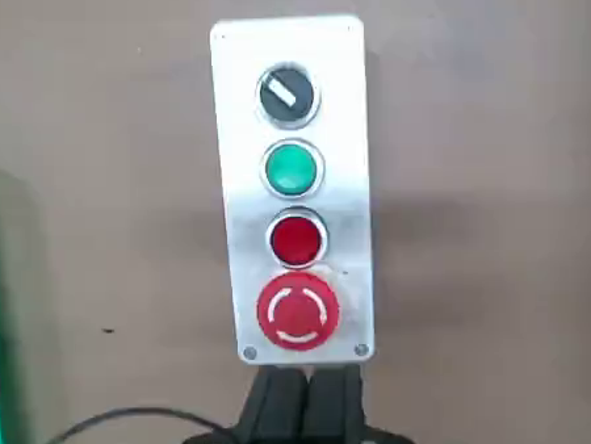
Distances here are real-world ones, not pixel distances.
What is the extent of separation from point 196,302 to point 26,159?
0.448ft

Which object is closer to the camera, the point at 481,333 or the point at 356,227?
the point at 356,227

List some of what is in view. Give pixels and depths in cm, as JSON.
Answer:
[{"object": "white button box", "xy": [292, 189], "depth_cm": 23.7}, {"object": "larger red emergency stop button", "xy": [297, 311], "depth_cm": 23.6}]

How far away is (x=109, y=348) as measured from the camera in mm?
348

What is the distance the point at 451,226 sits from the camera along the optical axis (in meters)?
0.31

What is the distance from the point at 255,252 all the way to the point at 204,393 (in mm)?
145

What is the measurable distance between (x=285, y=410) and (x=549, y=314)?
9.85 inches

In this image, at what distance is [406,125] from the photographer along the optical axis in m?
0.30

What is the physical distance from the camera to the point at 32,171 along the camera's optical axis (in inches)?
13.02

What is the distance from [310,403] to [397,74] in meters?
0.22

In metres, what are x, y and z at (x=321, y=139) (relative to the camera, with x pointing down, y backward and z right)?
(-0.039, -0.240, 0.012)

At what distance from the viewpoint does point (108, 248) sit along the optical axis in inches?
13.18

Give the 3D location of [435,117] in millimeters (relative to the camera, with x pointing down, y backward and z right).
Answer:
(-62, -298, 83)

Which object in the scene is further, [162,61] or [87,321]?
[87,321]

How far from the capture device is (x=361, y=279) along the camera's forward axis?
250 mm

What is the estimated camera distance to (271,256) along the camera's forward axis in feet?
0.82

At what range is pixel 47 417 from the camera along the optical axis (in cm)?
36.2

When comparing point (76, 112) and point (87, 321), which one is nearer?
point (76, 112)
